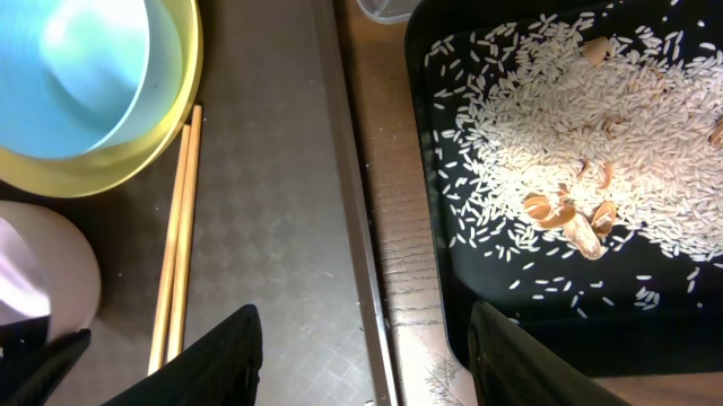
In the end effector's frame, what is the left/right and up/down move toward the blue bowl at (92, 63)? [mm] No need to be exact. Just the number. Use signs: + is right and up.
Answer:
(-167, +56)
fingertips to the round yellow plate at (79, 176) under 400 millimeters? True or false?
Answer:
true
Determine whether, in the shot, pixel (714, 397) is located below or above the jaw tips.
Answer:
below
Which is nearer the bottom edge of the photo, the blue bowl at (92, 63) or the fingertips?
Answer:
the fingertips
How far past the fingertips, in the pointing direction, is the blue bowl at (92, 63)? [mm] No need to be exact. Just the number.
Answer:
168
